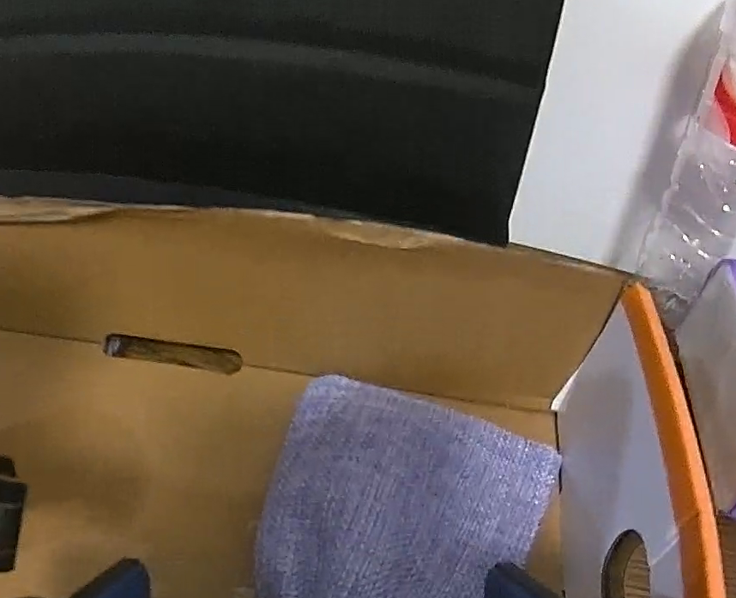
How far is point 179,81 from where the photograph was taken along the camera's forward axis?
204mm

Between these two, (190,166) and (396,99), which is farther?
(190,166)

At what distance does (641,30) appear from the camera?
271 millimetres

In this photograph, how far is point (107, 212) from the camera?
0.206 metres

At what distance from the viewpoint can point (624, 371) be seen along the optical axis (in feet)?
0.627

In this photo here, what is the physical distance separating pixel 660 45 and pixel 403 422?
0.729 feet

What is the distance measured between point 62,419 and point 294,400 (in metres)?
0.090

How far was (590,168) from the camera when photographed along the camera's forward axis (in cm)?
32.4

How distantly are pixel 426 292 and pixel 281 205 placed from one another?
61 mm

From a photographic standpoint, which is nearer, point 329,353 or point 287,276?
point 287,276

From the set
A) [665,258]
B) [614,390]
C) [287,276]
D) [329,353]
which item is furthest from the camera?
[665,258]

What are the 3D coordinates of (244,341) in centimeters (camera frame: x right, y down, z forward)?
(-4.7, 1.6, 23.8)

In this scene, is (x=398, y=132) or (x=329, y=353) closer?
(x=398, y=132)

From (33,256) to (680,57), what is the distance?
0.303 metres

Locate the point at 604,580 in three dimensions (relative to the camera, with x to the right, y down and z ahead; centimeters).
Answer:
(7.0, 7.8, 16.3)

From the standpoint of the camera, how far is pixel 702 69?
27.3 cm

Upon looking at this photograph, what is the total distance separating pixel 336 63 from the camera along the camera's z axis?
19.2 cm

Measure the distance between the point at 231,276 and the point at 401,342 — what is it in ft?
0.212

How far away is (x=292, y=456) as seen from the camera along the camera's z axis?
0.202 meters

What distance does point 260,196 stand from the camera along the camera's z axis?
0.743 ft

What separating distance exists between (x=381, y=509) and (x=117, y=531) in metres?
0.088

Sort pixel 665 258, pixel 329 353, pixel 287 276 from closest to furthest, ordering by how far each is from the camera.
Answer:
pixel 287 276 < pixel 329 353 < pixel 665 258

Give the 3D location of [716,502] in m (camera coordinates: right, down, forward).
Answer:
(0.143, 0.075, 0.221)
